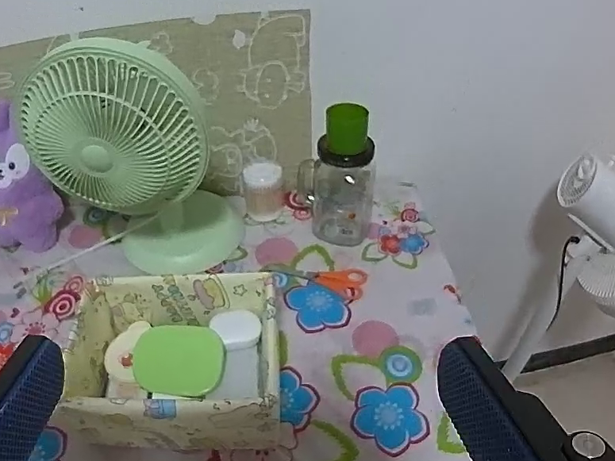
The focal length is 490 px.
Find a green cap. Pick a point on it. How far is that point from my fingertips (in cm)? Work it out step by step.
Where the fingertips would meet: at (253, 340), depth ≈ 12.9 cm
Green cap: at (347, 119), depth ≈ 55.5 cm
Forward = object depth - fingertip depth = 55.5 - 12.9 = 42.6 cm
Right of the fingertips ≈ 11.3 cm
Down from the fingertips ≈ -13.7 cm
Total distance = sqrt(forward^2 + right^2 + down^2) = sqrt(42.6^2 + 11.3^2 + (-13.7)^2) = 46.2 cm
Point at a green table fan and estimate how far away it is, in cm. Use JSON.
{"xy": [109, 119], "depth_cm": 44.4}
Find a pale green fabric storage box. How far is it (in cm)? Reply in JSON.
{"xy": [171, 424], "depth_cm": 38.9}
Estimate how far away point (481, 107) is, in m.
0.697
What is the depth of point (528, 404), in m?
0.078
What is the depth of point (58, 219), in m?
0.755
